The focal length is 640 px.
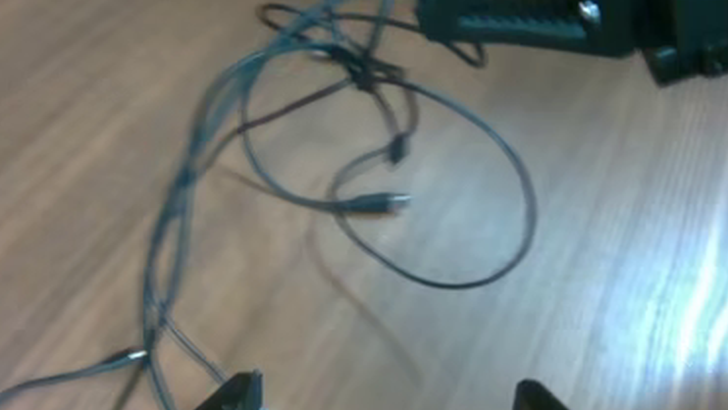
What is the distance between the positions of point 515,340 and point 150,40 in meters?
0.354

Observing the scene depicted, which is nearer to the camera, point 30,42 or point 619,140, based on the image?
point 30,42

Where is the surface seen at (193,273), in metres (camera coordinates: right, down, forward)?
(-0.109, 0.044, 0.418)

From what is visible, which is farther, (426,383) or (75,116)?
(75,116)

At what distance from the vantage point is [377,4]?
22.34 inches

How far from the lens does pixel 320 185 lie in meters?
0.468

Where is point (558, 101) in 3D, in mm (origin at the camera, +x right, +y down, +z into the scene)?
(174, -93, 559)

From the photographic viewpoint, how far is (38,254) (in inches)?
15.87

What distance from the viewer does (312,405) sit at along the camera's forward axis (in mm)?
395

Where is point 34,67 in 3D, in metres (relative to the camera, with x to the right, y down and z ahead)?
(-0.236, -0.099, 0.462)

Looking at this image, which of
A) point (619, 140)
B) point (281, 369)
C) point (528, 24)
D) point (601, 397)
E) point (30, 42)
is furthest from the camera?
point (619, 140)

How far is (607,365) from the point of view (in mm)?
449

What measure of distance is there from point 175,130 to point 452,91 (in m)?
0.228

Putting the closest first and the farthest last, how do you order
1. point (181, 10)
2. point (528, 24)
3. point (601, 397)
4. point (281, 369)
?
point (528, 24)
point (281, 369)
point (601, 397)
point (181, 10)

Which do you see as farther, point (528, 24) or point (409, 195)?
point (409, 195)

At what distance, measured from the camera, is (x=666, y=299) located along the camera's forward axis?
0.486 metres

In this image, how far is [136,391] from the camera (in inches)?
14.90

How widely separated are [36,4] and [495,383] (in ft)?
1.434

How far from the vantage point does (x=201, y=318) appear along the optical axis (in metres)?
0.405

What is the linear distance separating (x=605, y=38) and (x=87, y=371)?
0.331 m

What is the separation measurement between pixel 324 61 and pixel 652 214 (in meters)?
0.302

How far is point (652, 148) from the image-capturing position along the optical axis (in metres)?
0.559

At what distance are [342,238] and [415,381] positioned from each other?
109mm
